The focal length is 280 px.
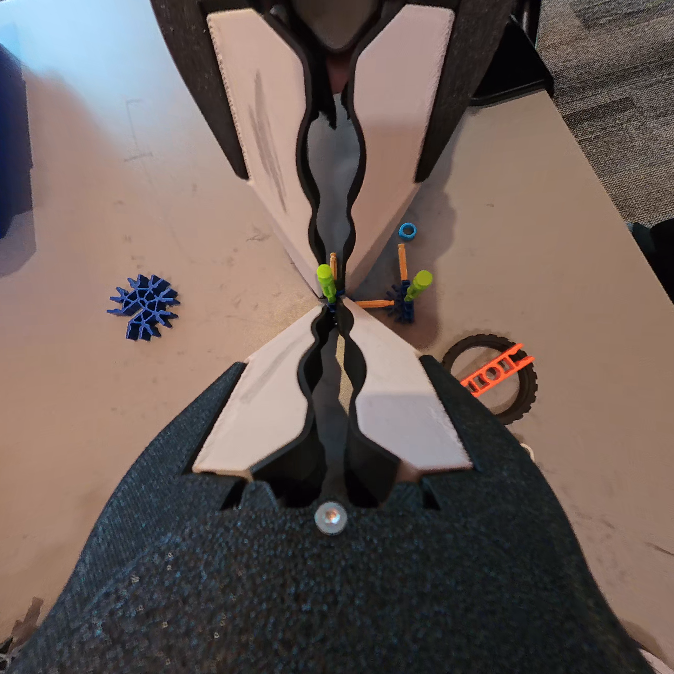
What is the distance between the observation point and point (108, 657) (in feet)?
0.122

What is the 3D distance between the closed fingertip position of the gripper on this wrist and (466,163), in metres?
0.120

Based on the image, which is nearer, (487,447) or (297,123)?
(487,447)

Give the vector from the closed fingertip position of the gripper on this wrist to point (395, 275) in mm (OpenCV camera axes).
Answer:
(32, -19, 6)

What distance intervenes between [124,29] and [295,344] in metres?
0.295

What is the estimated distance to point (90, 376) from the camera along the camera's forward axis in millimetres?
155

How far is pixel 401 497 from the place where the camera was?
0.057 metres

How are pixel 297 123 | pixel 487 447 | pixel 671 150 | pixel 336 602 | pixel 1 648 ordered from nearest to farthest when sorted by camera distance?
pixel 336 602 → pixel 487 447 → pixel 297 123 → pixel 1 648 → pixel 671 150

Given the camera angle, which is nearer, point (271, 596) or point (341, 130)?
point (271, 596)

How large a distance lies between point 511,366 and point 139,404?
0.622 feet

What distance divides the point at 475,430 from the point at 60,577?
0.656ft

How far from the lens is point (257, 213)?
0.172 meters

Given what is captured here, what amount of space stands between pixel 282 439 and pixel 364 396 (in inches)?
1.02

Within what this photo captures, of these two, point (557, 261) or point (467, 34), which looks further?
point (557, 261)

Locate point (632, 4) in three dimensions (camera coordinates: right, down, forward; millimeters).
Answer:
(1151, -1296, 1102)

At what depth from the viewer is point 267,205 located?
109 millimetres

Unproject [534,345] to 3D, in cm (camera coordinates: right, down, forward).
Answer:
(10.1, 0.5, 14.5)

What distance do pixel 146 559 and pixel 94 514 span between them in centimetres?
13.9

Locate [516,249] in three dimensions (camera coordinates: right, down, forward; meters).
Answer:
(0.100, -0.049, 0.157)

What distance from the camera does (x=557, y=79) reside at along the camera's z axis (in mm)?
1050

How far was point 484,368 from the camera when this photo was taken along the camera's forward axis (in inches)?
5.30

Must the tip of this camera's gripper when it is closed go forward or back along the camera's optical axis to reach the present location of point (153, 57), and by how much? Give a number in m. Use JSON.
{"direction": "forward", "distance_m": 0.053}

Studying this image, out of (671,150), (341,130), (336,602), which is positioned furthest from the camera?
(671,150)

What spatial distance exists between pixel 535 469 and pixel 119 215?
238mm

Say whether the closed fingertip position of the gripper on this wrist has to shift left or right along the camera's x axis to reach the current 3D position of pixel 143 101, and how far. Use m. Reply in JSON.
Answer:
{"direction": "left", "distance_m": 0.134}

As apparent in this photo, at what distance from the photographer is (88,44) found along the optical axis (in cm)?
21.1

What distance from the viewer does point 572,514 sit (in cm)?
12.7
